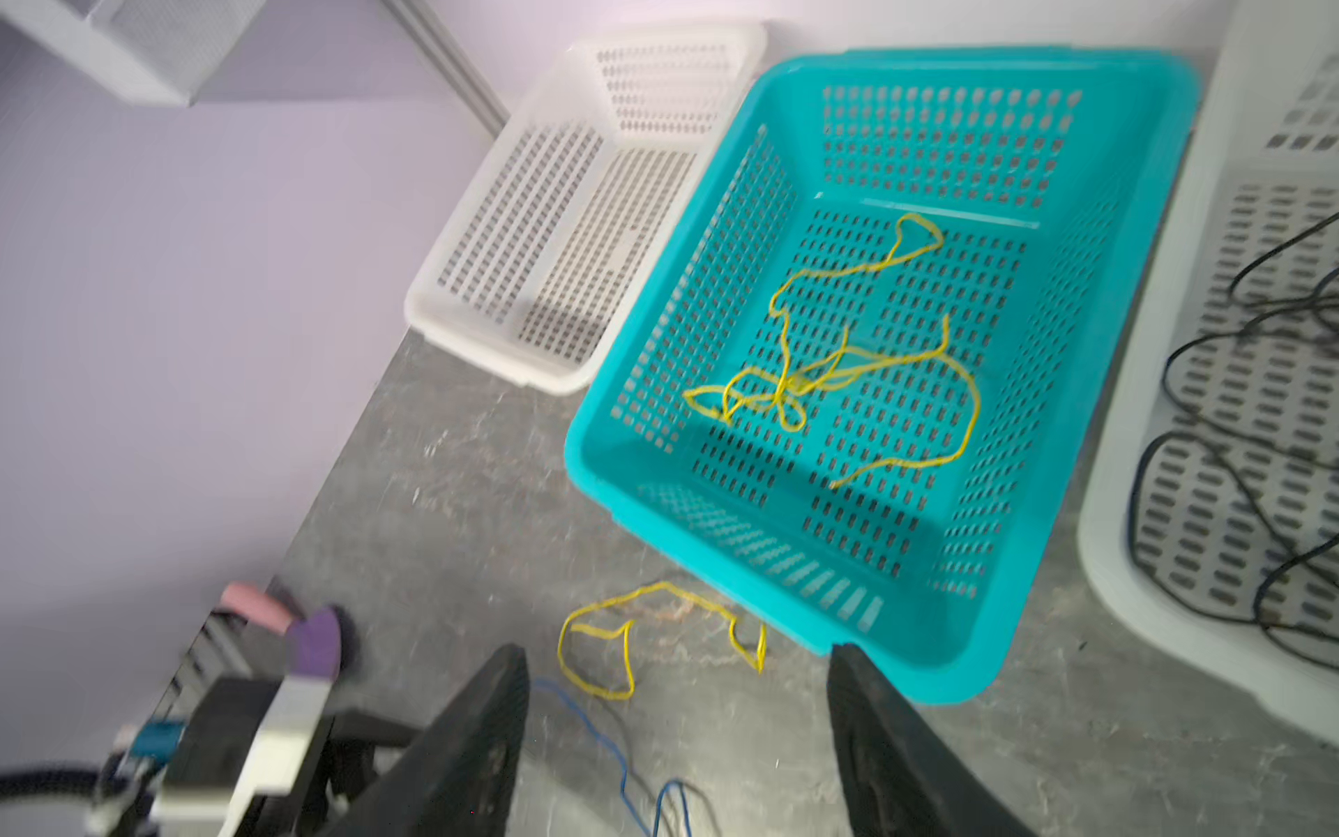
> I need the teal basket seen at (1015, 144) at the white basket seen at (546, 251). Do I move it left or right in the picture?
left
> Does the teal basket seen at (1015, 144) exceed the width that fits between gripper fingers opened to 50 cm? (Y/N)
N.
> Look at the white basket seen at (546, 251). Is the teal basket seen at (1015, 144) farther from the camera than that, or closer?
closer
